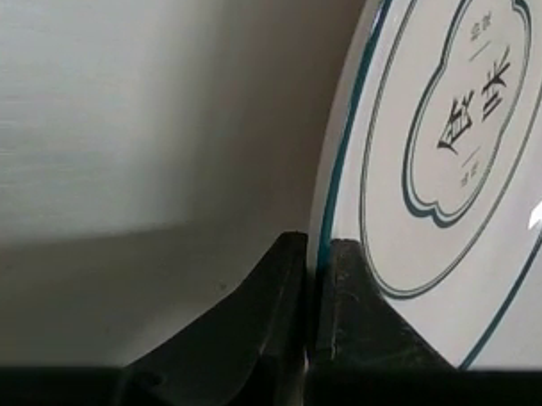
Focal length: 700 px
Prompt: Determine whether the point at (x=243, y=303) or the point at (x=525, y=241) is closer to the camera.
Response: point at (x=243, y=303)

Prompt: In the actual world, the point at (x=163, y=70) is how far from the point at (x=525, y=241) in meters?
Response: 0.211

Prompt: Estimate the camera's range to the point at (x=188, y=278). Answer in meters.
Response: 0.145

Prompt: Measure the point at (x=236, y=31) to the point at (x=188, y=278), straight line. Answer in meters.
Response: 0.051

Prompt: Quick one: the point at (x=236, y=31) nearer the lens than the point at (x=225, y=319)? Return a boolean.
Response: False

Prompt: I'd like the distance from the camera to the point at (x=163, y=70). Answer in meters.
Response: 0.119

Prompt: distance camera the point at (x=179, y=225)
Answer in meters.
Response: 0.137

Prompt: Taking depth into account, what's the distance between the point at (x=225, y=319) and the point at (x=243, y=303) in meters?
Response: 0.006

